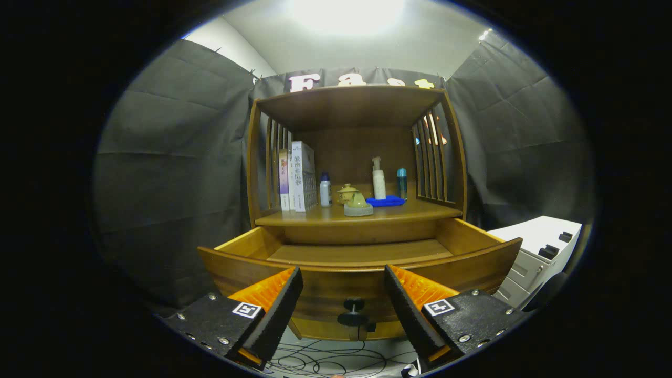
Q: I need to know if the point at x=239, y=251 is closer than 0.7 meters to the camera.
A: Yes
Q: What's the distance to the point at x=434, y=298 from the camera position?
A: 0.076 meters
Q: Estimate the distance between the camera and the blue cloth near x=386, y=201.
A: 0.561 meters
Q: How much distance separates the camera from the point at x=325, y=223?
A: 0.396 meters
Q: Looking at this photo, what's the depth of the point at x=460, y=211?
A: 0.358 meters
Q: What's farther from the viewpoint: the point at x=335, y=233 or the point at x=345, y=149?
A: The point at x=345, y=149
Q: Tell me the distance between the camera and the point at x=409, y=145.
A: 0.690 meters
